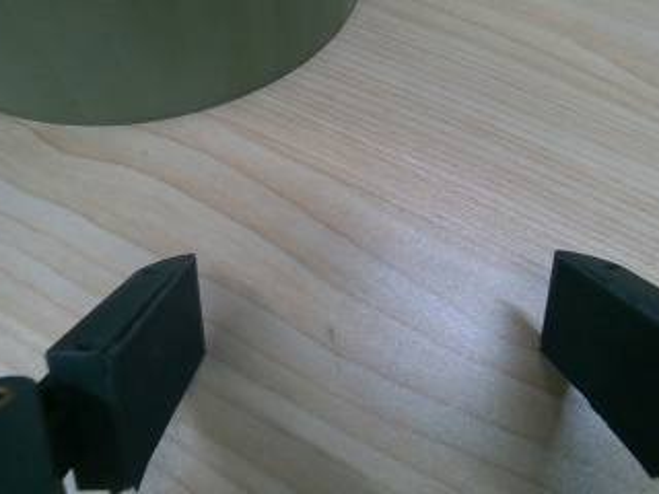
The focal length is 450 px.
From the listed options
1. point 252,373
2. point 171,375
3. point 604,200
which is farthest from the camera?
point 604,200

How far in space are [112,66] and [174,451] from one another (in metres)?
0.10

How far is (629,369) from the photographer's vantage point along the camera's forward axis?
2.69 inches

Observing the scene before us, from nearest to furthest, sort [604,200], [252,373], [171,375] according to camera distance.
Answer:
[171,375] < [252,373] < [604,200]

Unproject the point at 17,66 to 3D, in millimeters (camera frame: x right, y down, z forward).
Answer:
(-80, -46, 115)

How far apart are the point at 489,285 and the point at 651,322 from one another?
0.04m

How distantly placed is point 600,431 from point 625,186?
0.225 feet

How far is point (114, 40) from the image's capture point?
0.361ft

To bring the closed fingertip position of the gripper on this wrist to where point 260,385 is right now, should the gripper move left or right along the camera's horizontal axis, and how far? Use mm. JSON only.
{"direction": "left", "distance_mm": 26}

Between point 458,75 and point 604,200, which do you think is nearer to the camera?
point 604,200

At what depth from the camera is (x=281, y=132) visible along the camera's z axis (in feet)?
0.44

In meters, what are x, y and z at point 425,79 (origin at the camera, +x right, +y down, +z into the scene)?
(0.031, -0.054, 0.143)

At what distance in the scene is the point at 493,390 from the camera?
9.6 centimetres

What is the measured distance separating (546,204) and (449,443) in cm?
6.8

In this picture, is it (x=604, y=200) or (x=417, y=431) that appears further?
(x=604, y=200)

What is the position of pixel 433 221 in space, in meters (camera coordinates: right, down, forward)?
(0.027, -0.007, 0.118)

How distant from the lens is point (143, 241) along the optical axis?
11.5cm

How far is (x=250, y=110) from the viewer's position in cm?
13.8

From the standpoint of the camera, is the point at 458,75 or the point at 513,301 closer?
the point at 513,301

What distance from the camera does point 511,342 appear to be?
10.2 centimetres

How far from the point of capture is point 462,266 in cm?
11.1

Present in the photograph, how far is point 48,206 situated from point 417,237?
0.10m

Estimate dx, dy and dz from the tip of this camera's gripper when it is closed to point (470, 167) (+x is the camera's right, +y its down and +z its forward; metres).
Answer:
(0.029, -0.031, 0.014)

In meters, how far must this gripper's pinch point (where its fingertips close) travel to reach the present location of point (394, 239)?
0.01

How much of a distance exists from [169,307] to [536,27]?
0.16 m

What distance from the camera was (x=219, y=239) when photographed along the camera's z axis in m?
0.12

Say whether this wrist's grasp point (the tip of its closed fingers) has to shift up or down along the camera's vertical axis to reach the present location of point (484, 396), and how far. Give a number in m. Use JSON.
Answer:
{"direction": "down", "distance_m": 0.024}
